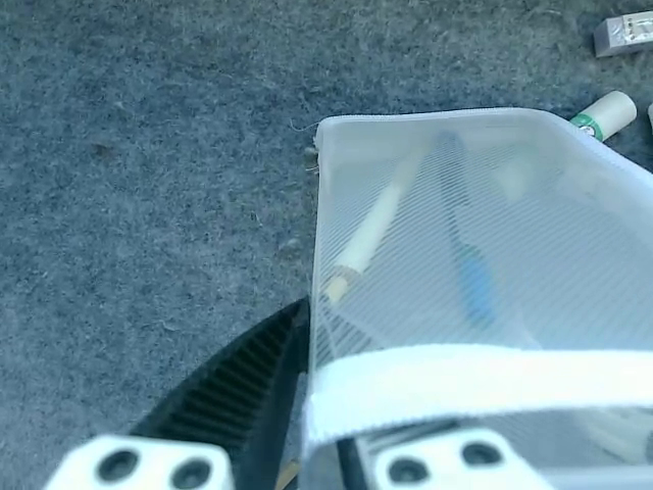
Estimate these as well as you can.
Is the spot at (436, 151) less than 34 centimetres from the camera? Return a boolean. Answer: True
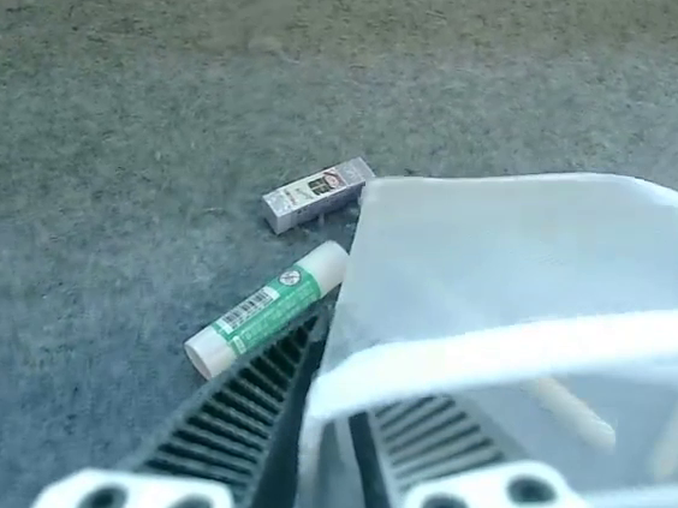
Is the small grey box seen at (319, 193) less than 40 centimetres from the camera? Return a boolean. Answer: True
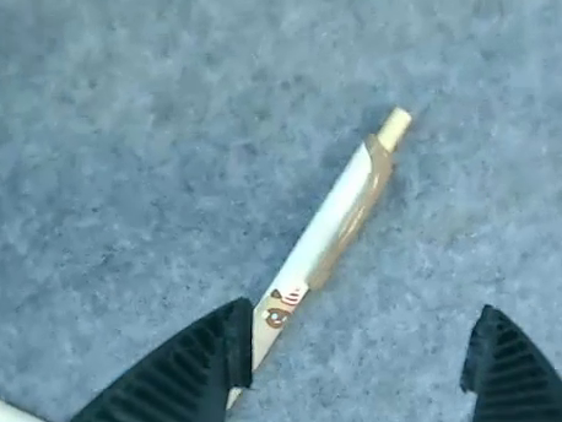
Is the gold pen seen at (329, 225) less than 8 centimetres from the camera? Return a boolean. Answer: False
